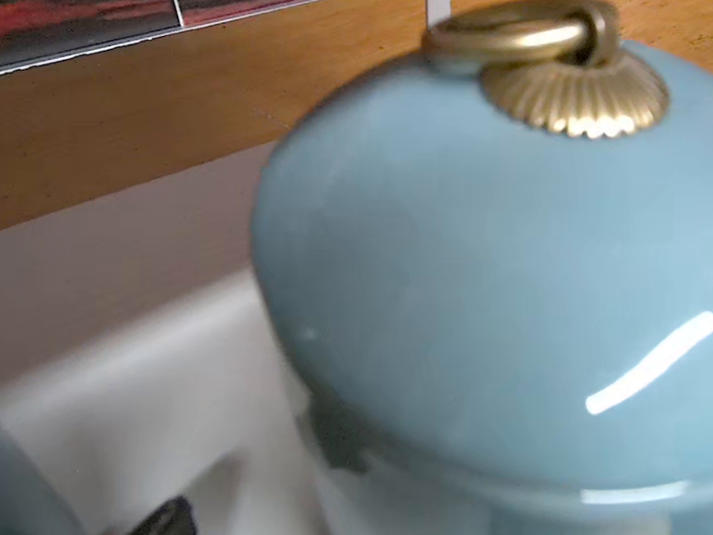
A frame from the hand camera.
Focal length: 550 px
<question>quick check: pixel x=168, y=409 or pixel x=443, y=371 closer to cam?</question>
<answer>pixel x=443, y=371</answer>
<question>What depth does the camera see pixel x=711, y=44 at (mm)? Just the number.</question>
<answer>322</answer>
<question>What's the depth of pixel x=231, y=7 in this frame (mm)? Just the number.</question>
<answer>433</answer>
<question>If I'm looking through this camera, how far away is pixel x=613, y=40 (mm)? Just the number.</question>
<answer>57</answer>
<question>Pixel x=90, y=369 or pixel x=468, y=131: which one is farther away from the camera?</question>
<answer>pixel x=90, y=369</answer>
